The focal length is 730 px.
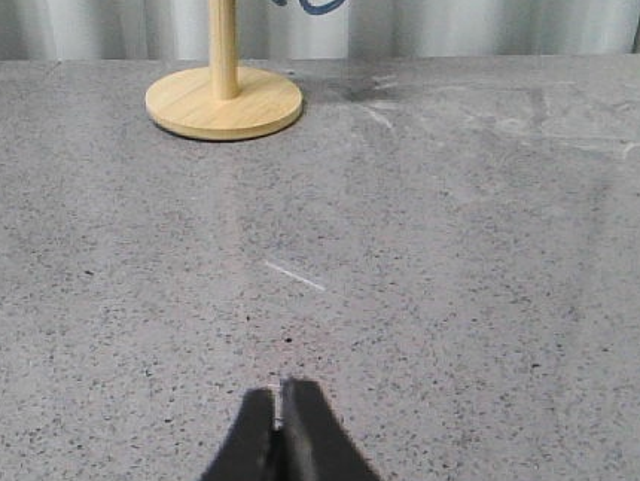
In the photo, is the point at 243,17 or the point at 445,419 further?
the point at 243,17

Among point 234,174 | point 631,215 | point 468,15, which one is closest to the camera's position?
point 631,215

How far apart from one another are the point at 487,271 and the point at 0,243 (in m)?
0.28

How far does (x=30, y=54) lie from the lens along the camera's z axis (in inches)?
28.24

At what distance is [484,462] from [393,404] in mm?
45

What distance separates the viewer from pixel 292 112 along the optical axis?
56.9 cm

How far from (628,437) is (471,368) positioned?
0.225 feet

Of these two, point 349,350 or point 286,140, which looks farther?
point 286,140

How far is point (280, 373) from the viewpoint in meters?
0.34

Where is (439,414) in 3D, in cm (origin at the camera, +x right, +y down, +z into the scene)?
(5.1, 7.4, 31.7)

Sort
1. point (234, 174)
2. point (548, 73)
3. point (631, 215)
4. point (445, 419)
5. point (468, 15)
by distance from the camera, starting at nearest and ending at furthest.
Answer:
point (445, 419)
point (631, 215)
point (234, 174)
point (548, 73)
point (468, 15)

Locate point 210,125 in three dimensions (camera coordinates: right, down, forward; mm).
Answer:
(-82, -85, 542)

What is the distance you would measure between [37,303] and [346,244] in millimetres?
174

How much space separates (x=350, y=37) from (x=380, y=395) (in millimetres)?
477

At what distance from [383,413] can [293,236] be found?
0.486ft

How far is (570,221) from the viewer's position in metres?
0.46

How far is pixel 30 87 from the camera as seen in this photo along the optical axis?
63.6 cm

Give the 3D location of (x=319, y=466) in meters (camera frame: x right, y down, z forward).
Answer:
(0.000, 0.027, 0.087)

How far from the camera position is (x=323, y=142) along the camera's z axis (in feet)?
1.80

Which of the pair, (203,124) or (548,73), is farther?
(548,73)

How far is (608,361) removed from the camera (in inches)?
13.75

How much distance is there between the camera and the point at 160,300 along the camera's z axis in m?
0.38

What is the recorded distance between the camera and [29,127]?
1.857 ft
